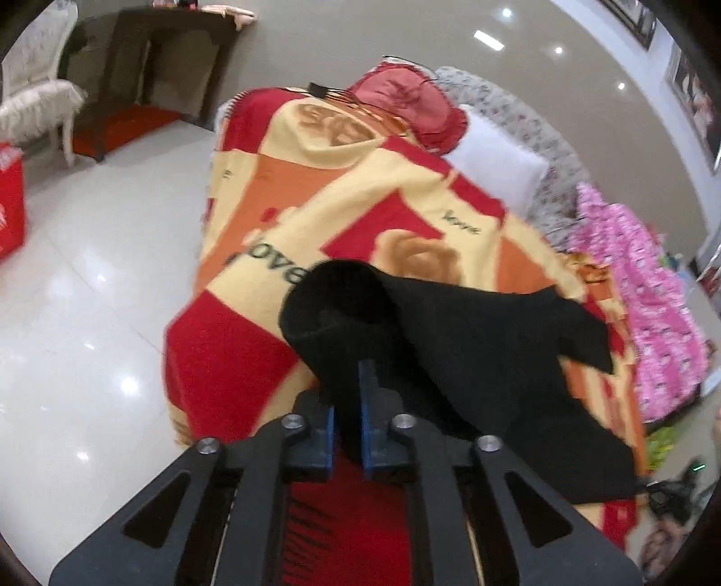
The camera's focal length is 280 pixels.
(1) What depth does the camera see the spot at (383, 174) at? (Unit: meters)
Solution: It's about 0.319 m away.
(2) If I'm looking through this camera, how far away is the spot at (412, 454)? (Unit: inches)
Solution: That's 2.5 in.
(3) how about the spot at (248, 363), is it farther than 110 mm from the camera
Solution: yep
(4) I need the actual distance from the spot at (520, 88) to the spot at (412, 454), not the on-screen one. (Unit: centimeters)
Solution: Roughly 145.7 cm.
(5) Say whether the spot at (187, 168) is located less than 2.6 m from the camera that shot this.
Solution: yep
